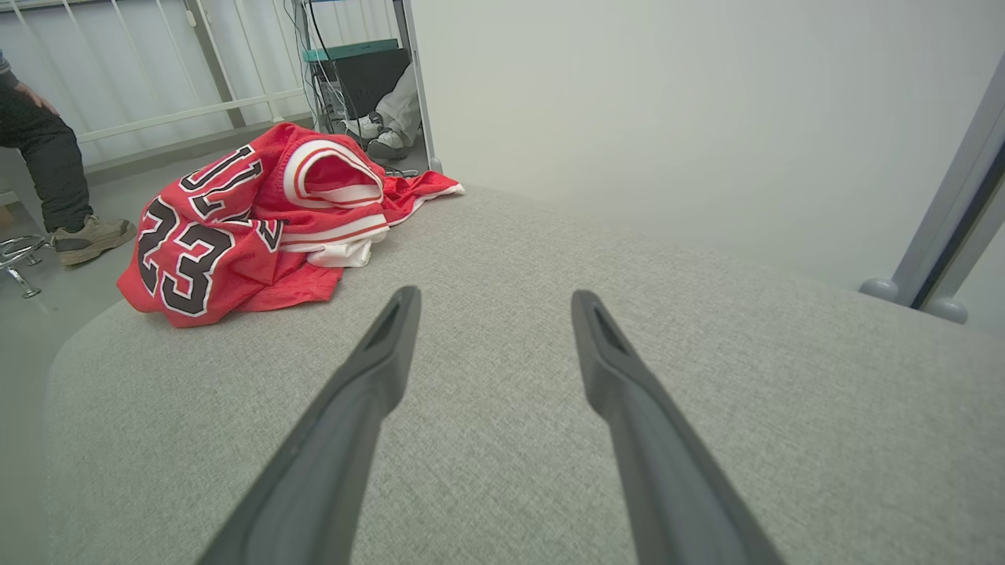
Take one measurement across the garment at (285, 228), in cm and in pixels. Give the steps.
Actual span ≈ 13.4 cm
Edges: (241, 147), (325, 300)
Span in the image = sqrt((325 - 241)^2 + (300 - 147)^2) = 175 px
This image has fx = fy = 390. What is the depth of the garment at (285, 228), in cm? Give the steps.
Depth = focal length * actual span / span in the image = 390 * 13.4 / 175 = 29.9 cm
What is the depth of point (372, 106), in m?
1.73
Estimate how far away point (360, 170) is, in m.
0.36
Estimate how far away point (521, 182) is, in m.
0.87
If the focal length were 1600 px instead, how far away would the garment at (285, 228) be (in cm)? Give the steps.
Depth = focal length * actual span / span in the image = 1600 * 13.4 / 175 = 122.5 cm
